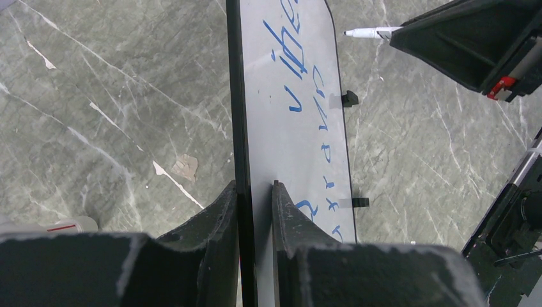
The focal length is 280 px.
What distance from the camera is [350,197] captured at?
14.75 inches

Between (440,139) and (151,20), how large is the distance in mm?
484

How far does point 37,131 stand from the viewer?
0.340 metres

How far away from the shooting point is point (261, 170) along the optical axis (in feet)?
0.453

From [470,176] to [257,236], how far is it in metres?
0.476

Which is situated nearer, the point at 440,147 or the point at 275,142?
the point at 275,142

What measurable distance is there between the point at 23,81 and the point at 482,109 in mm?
698

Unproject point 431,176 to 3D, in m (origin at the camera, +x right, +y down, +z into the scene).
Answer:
(0.260, 0.035, 0.441)

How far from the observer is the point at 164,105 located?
37.5 cm

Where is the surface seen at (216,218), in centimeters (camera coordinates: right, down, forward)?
(-1.8, 2.1, 9.3)

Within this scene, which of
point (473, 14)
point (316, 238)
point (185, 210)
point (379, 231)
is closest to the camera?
point (316, 238)

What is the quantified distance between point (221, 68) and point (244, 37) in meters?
0.275

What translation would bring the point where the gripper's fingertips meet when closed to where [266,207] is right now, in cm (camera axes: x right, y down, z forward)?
(0.4, 0.8, -1.4)

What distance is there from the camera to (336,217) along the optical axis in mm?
282

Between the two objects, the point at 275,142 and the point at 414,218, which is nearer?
the point at 275,142

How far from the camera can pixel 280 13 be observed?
19.4cm

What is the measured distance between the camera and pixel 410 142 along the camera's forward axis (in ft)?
1.451

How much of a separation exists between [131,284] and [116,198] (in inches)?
14.31

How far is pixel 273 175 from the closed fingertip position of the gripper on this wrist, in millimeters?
11

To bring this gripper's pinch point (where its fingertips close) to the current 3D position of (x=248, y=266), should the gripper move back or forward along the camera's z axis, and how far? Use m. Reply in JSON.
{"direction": "back", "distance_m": 0.035}

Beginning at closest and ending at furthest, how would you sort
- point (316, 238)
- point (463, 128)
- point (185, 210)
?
point (316, 238), point (185, 210), point (463, 128)

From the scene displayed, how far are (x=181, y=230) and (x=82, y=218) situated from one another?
312mm

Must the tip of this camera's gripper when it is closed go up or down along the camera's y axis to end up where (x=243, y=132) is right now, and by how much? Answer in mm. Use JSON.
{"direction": "up", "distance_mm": 28}

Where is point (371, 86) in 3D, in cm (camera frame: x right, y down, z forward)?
(16.2, -11.1, 44.2)

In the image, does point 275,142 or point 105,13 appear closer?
point 275,142

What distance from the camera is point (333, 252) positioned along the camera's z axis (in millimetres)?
33

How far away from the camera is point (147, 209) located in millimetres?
353
